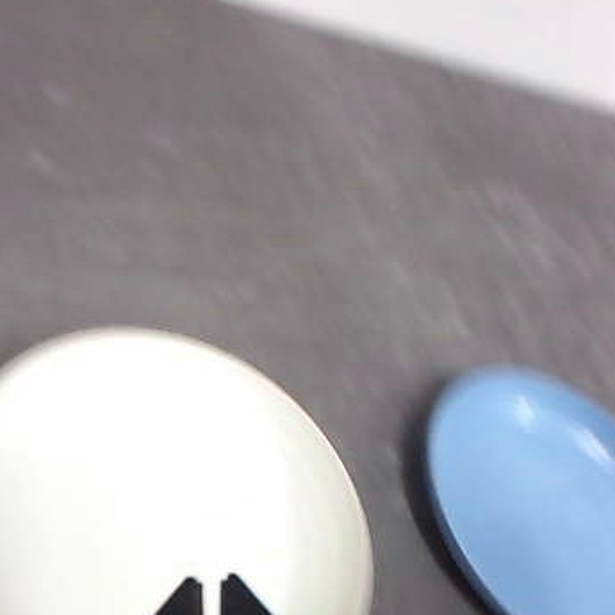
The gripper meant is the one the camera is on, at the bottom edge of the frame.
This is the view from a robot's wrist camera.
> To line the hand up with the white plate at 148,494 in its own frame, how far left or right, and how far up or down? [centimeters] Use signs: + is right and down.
[-3.2, 10.7]
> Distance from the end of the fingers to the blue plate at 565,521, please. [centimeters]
43.4
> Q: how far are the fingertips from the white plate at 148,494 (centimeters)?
27.1
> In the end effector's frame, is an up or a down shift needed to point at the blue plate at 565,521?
down
